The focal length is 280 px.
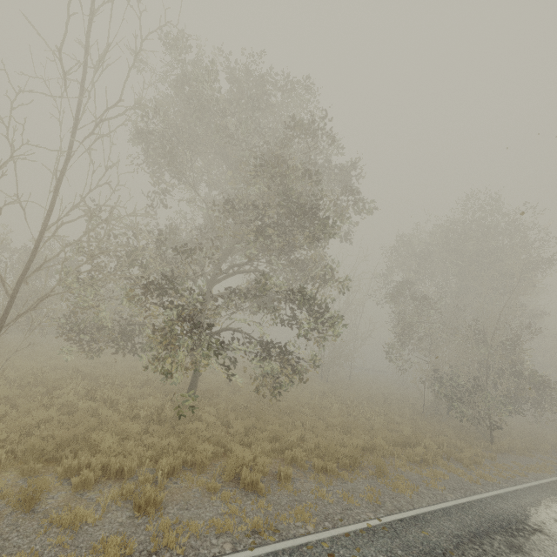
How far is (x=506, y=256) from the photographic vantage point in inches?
748

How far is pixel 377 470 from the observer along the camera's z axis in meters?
9.55

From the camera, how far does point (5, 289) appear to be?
8.38m

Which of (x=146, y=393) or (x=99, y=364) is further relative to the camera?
(x=99, y=364)

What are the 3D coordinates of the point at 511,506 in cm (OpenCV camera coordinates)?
(748, 731, 895)

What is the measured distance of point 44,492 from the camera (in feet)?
18.9

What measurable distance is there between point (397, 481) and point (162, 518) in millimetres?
7383

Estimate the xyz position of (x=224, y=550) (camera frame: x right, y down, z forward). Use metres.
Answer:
(-0.99, 5.04, 5.16)

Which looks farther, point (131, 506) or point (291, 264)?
point (291, 264)

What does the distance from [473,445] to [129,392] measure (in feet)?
59.6

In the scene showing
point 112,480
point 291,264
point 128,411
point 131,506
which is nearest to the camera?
point 131,506

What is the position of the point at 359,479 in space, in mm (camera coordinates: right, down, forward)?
(2631, 6556, 9102)

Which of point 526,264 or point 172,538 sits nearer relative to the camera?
point 172,538

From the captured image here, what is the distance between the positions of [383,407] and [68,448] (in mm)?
18355

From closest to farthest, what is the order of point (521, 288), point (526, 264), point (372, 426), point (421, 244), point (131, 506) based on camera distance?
point (131, 506), point (372, 426), point (521, 288), point (526, 264), point (421, 244)

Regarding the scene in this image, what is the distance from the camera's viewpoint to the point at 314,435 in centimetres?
1187

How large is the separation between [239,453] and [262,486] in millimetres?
1269

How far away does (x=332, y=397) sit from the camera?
18.8 m

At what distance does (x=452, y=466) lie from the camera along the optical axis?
1160 centimetres

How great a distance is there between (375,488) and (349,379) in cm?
2352

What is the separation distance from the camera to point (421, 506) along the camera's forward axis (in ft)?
26.7

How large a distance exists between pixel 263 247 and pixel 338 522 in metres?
8.90

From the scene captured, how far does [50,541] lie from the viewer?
15.3ft
